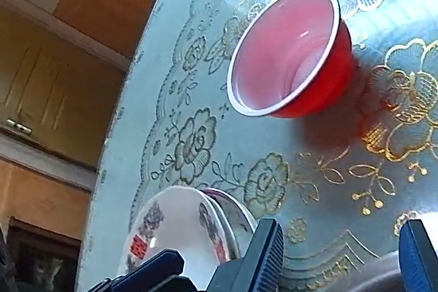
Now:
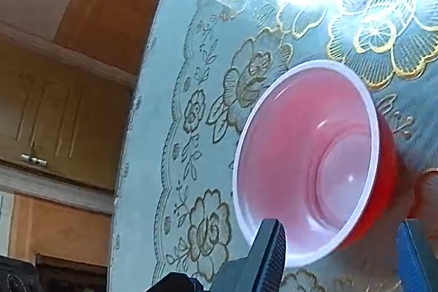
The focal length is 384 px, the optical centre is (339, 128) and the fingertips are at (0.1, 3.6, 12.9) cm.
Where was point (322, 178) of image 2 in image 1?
[297, 77]
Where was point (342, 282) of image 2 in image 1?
[302, 156]
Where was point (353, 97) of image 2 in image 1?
[329, 14]
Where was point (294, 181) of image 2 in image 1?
[275, 78]
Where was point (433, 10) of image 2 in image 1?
out of view
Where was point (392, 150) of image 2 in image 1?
[349, 53]
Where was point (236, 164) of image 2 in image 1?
[229, 74]
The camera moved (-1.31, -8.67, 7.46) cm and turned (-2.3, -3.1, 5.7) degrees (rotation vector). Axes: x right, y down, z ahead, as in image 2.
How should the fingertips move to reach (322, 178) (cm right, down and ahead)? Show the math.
Same point in image 1: (297, 77)
Lens distortion: small
Corrected for the turn = (297, 77) rotated by (2.3, 3.1, -5.7) degrees = (312, 65)
Parallax in y = 65 − 178 = -113 px
Pixels from centre = 65 − 128 = -63 px
Depth = (focal length × move down − pixels from centre × move ahead) ÷ parallax = (384 × (-8.67) − (-63) × 7.46) ÷ (-113) = (-3329.28 − (-469.98)) ÷ (-113) = -2859.3 ÷ (-113) = 25.3 cm
Right of the camera = (x − centre x) × depth ÷ focal length = (322 − 339) × 25.3 ÷ 384 = -1.1 cm
Down from the camera = (y − centre y) × depth ÷ focal length = (178 − 128) × 25.3 ÷ 384 = 3.3 cm
Offset = (right, down, depth) − fingertips = (-1.1, 3.3, 25.3) − (0.1, 3.6, 12.9) = (-1.2, -0.3, 12.4) cm
Is that point where the fingertips would close? no
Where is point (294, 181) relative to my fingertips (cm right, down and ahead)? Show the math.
Same point in image 1: (275, 78)
Lens distortion: small
Corrected for the turn = (275, 78) rotated by (2.3, 3.1, -5.7) degrees = (290, 68)
Parallax in y = 68 − 181 = -113 px
Pixels from centre = 68 − 128 = -60 px
Depth = (focal length × move down − pixels from centre × move ahead) ÷ parallax = (384 × (-8.67) − (-60) × 7.46) ÷ (-113) = (-3329.28 − (-447.6)) ÷ (-113) = -2881.68 ÷ (-113) = 25.5 cm
Right of the camera = (x − centre x) × depth ÷ focal length = (294 − 339) × 25.5 ÷ 384 = -3.0 cm
Down from the camera = (y − centre y) × depth ÷ focal length = (181 − 128) × 25.5 ÷ 384 = 3.5 cm
Offset = (right, down, depth) − fingertips = (-3.0, 3.5, 25.5) − (0.1, 3.6, 12.9) = (-3.1, -0.1, 12.6) cm
Is that point where the fingertips would close? no
